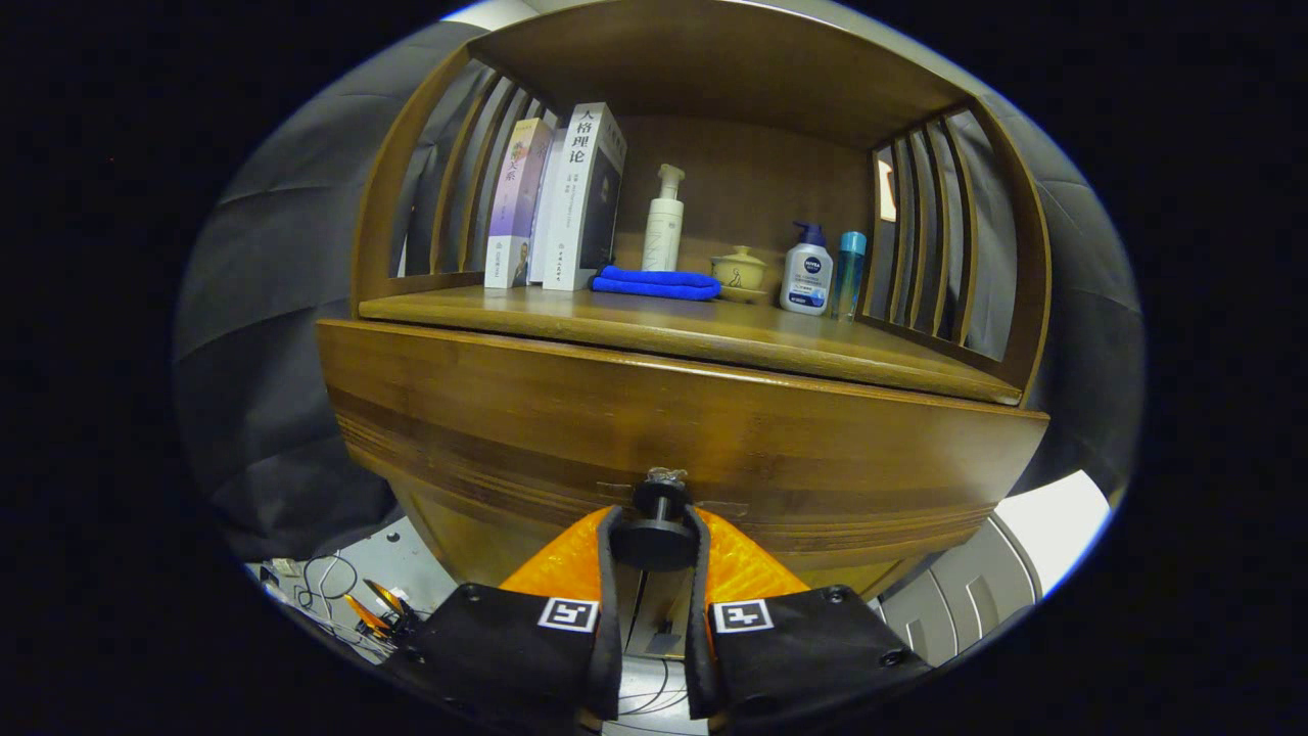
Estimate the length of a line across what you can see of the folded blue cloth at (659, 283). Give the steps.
Actual span ≈ 13.8 cm
Opposite edges: (593, 278), (721, 289)
Span in pixels = √((721 - 593)² + (289 - 278)²) = 128 px
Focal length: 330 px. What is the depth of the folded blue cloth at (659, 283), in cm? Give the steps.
Depth = focal length × actual span / span in pixels = 330 × 13.8 / 128 = 35.6 cm
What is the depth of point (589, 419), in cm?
14.1
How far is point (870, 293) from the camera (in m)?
0.423
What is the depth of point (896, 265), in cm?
34.0
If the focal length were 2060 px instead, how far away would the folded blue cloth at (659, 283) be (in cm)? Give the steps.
Depth = focal length × actual span / span in pixels = 2060 × 13.8 / 128 = 222.1 cm
